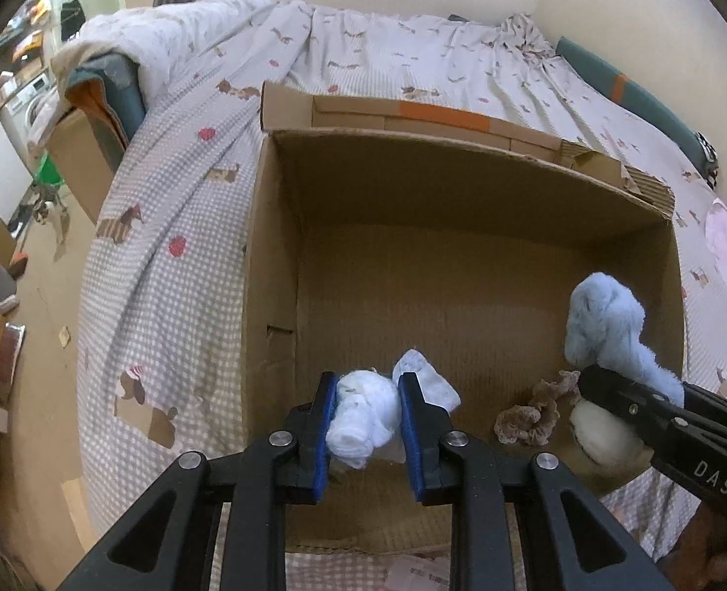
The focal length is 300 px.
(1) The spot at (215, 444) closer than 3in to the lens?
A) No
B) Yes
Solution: A)
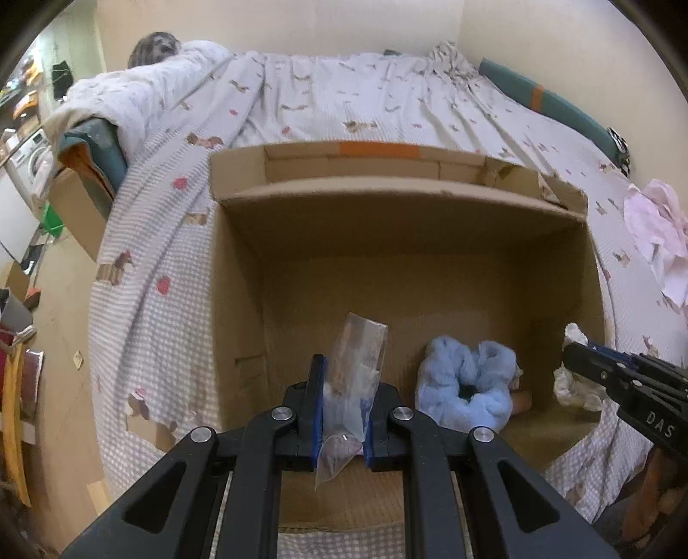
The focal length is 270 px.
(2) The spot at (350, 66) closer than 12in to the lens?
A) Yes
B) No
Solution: B)
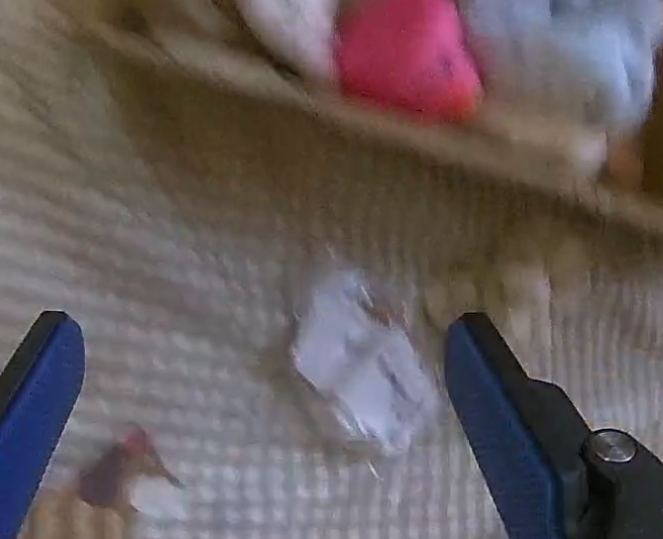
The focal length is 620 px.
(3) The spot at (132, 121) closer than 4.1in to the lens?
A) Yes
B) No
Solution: B)
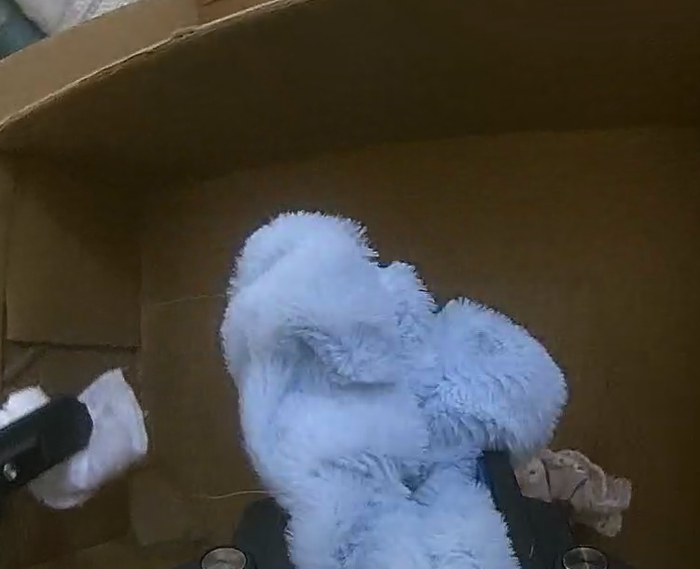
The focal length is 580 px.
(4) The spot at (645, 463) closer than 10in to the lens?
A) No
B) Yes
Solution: B)
